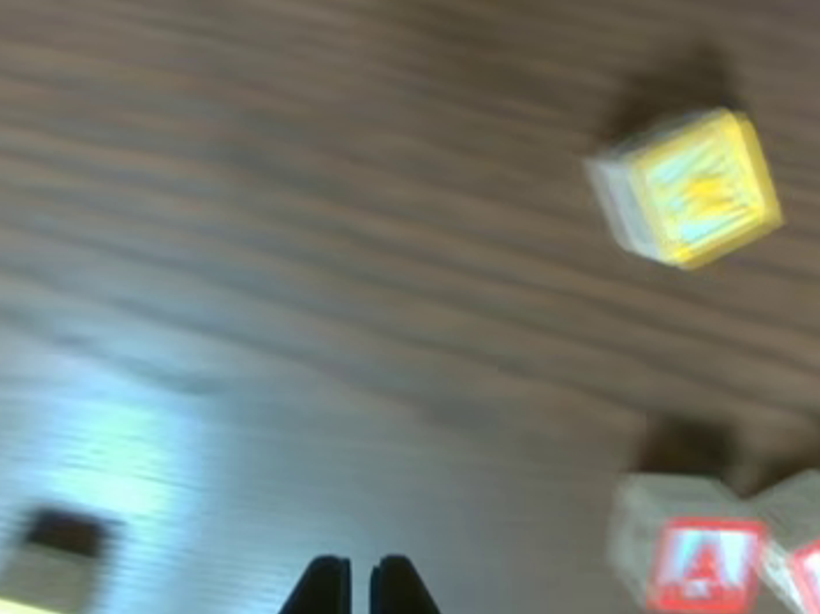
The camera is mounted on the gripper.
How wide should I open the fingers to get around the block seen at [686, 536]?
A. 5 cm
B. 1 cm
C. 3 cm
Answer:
A.
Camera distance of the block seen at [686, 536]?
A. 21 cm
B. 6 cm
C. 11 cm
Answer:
A.
